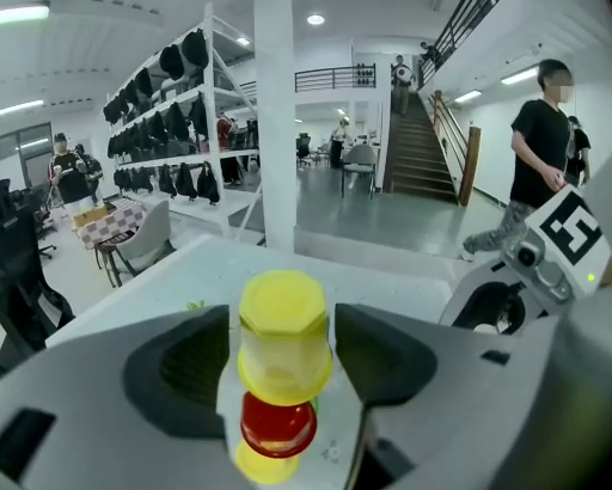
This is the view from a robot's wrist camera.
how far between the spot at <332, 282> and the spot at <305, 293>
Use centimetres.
36.3 cm
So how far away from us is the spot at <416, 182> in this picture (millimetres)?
3040 mm
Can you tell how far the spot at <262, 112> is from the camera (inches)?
42.7 in
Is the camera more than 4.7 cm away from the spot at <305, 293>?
Yes
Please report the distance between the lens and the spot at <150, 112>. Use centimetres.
85.0 cm
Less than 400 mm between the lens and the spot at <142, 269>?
No
